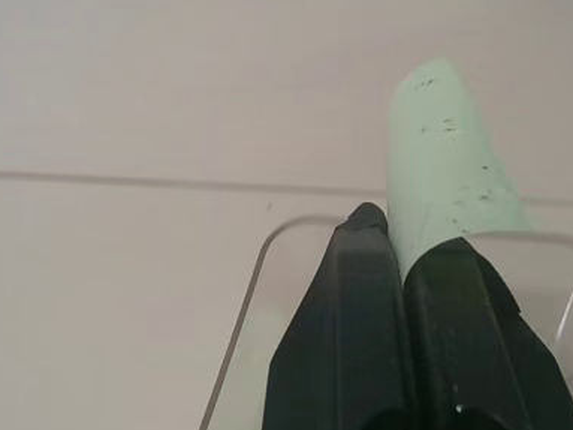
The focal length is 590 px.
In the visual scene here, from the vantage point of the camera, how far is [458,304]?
0.218 feet

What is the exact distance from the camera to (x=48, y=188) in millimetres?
298

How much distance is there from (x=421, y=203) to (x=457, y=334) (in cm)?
2.3

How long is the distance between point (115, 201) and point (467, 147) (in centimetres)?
22.3

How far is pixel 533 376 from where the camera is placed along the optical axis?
62 mm

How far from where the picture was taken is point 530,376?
0.062 m

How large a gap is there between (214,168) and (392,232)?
0.210 m

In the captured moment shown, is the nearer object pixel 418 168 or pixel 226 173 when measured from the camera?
pixel 418 168

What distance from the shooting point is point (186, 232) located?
10.24 inches

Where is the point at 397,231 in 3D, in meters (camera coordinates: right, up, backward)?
(0.015, -0.002, -0.081)

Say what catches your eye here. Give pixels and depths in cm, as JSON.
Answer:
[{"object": "green note", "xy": [451, 155], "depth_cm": 8.6}]

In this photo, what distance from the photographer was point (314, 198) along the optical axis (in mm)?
259

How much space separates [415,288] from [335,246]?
1.2cm

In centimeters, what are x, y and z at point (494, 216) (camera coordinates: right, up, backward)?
(2.7, 0.0, -7.4)

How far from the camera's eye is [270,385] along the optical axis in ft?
0.213

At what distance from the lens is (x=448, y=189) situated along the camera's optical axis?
0.080 metres

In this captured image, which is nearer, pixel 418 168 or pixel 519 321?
pixel 519 321
